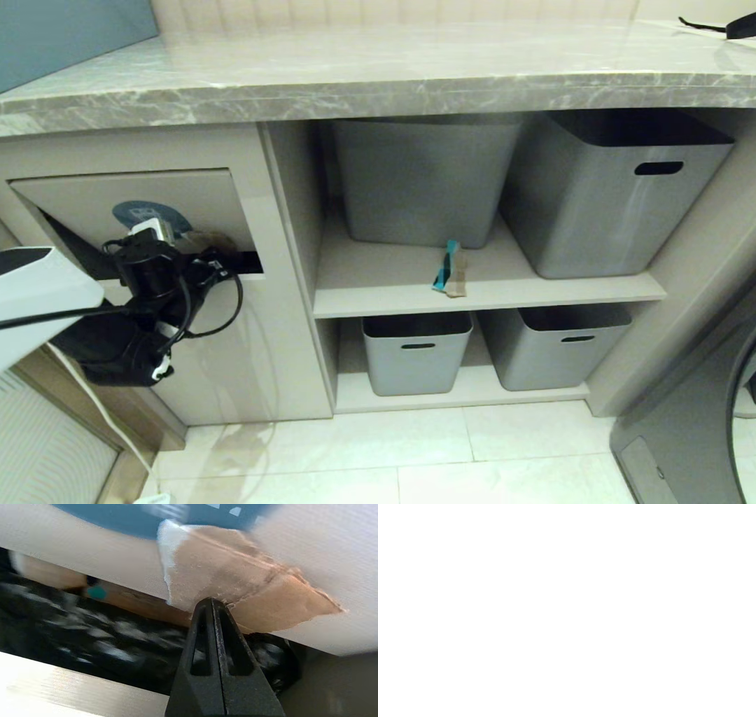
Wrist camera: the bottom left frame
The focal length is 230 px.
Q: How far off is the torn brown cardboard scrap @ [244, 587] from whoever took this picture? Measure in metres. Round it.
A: That's 0.13m.
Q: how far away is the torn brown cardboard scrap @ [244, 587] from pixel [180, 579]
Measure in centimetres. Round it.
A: It's about 4cm.
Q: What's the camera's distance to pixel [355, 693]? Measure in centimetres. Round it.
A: 17cm or so.
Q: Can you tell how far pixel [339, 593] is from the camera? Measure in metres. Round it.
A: Pixel [339, 593] sits about 0.13m away.
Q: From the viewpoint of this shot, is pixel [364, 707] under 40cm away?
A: Yes.
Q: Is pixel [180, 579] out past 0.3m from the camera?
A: No.
